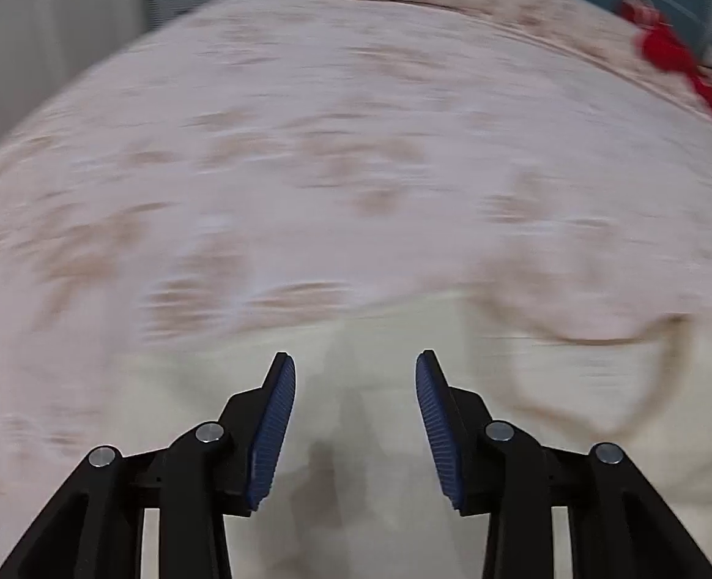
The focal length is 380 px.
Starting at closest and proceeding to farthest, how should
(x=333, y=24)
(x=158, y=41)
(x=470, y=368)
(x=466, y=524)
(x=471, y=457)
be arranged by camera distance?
(x=471, y=457) < (x=466, y=524) < (x=470, y=368) < (x=158, y=41) < (x=333, y=24)

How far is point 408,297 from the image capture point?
235 mm

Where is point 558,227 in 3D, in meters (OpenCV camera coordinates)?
(0.176, -0.051, 0.292)

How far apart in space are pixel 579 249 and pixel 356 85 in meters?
0.317

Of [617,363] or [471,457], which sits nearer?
[471,457]

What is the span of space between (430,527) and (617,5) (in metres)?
1.613

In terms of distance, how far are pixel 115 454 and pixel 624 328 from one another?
305 millimetres

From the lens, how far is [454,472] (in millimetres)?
73

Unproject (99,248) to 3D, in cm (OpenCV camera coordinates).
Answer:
(-18.5, -2.6, 22.6)

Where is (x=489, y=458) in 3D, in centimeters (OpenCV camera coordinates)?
(2.9, 3.7, 7.3)

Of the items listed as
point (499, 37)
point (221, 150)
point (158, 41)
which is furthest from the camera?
point (499, 37)

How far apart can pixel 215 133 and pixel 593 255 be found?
0.363 meters

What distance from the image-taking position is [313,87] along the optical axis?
1.313ft

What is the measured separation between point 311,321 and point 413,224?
110 millimetres

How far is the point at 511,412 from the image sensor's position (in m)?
0.193

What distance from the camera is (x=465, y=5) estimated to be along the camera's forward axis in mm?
762

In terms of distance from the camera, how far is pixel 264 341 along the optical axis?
0.676 ft

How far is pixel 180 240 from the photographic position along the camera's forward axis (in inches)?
9.47

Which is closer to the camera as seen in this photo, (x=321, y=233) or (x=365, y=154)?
(x=321, y=233)

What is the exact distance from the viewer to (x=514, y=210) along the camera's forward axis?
0.979 feet

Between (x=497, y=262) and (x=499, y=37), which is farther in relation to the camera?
(x=499, y=37)

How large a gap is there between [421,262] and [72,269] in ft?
0.815

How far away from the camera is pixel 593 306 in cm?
24.3
